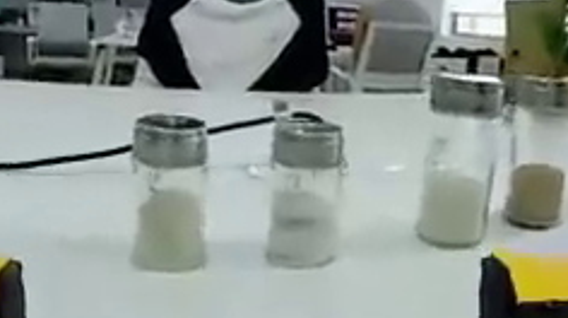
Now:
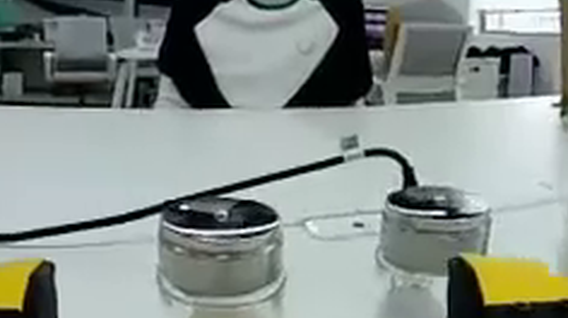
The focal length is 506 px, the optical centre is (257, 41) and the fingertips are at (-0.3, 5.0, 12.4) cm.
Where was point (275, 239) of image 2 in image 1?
[207, 160]
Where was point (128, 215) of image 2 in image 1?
[112, 151]
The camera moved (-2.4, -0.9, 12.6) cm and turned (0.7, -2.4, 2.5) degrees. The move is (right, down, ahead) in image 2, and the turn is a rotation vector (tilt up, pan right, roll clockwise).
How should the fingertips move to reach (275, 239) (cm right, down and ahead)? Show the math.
Match in image 1: (207, 160)
Lens distortion: too large to triangulate
Estimated depth ≈ 16.1 cm
Right of the camera ≈ 0.6 cm
Down from the camera ≈ 6.7 cm
From the fingertips = (right, down, depth) - fingertips = (0.6, 6.7, 16.1) - (-0.3, 5.0, 12.4) = (0.9, 1.7, 3.7) cm
Between the fingers? no
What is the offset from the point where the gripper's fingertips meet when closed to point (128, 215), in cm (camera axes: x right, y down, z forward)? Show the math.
Match in image 1: (112, 151)
Lens distortion: too large to triangulate
Estimated depth ≈ 32.9 cm
Right of the camera ≈ -8.9 cm
Down from the camera ≈ 12.1 cm
From the fingertips = (right, down, depth) - fingertips = (-8.9, 12.1, 32.9) - (-0.3, 5.0, 12.4) = (-8.6, 7.1, 20.5) cm
Between the fingers? no
